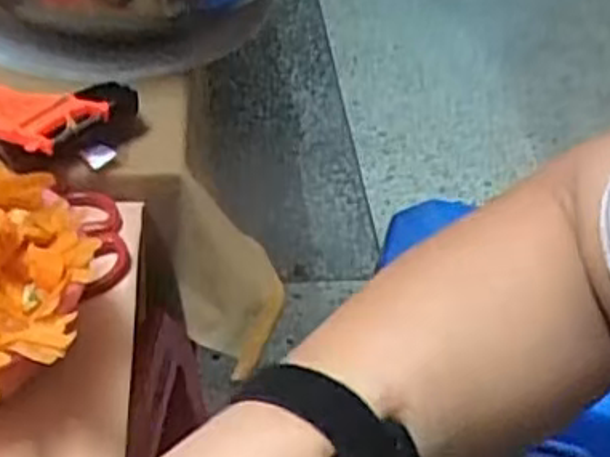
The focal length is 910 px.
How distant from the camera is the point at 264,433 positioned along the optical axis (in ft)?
0.987

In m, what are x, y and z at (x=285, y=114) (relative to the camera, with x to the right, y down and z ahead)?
(-0.047, -0.272, 2.196)

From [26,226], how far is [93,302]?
0.275ft

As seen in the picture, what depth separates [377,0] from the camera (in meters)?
2.818

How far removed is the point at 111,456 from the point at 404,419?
0.237 m

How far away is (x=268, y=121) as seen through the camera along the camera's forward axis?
7.012 feet

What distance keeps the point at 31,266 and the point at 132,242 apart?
0.435 ft

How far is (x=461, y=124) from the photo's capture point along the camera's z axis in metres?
2.226

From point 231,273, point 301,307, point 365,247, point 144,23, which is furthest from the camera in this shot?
point 365,247

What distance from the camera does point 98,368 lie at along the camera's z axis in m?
0.539

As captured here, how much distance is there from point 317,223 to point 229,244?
1189mm

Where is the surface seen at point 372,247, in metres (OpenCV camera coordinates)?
(0.129, 0.037, 1.826)

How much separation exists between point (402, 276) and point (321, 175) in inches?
64.49

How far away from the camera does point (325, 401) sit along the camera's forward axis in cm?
31.5

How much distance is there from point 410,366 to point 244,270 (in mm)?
360

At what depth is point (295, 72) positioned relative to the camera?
7.875ft

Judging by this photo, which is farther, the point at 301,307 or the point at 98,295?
the point at 301,307

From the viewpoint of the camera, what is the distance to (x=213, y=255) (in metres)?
0.671

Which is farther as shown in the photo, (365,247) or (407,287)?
(365,247)

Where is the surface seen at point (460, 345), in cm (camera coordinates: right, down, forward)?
(5.4, 4.1, 33.2)

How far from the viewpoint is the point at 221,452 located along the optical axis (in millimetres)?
297

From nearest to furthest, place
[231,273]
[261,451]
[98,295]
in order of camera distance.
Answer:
[261,451] → [98,295] → [231,273]

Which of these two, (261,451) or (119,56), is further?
(119,56)
